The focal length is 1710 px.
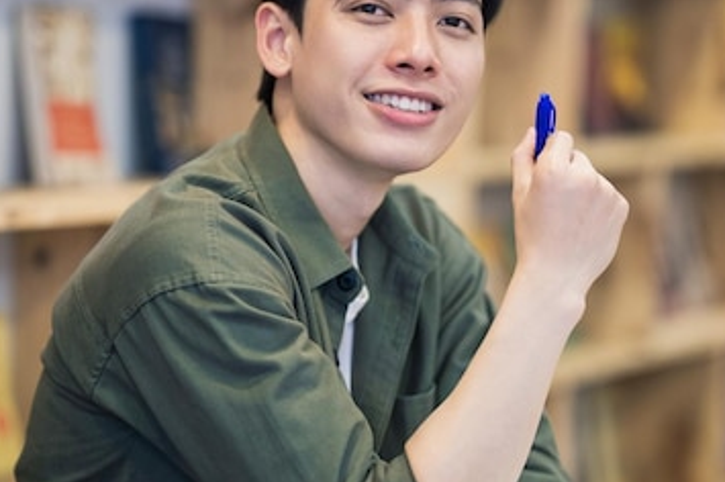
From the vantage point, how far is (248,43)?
289cm

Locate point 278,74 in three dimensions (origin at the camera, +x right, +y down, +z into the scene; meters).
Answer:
(-0.09, -0.17, 1.77)

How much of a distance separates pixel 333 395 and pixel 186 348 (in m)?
0.14

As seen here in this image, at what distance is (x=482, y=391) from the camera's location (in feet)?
4.82

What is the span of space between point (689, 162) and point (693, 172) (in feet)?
1.68

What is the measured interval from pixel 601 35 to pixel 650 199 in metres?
0.41

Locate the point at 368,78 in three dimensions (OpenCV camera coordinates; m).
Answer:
(0.01, -0.16, 1.68)

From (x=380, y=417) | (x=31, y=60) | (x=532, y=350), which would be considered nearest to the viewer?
(x=532, y=350)

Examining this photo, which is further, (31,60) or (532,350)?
(31,60)

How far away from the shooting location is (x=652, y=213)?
372 centimetres

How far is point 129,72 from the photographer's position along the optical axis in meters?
2.83

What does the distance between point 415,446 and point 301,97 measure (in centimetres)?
43

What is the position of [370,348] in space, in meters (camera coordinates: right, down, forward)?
(0.01, 0.11, 1.79)

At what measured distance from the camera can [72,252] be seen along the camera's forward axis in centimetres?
259

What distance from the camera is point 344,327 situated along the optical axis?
1.76 m

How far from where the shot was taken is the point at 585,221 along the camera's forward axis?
1.53 meters

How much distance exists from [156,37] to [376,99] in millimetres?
1224

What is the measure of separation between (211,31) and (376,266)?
1147 mm

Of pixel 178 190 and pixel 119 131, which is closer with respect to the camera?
pixel 178 190

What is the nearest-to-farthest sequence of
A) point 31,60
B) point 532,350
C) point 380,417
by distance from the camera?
point 532,350
point 380,417
point 31,60

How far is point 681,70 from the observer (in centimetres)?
404

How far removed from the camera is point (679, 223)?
416cm

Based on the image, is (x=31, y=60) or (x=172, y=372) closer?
(x=172, y=372)
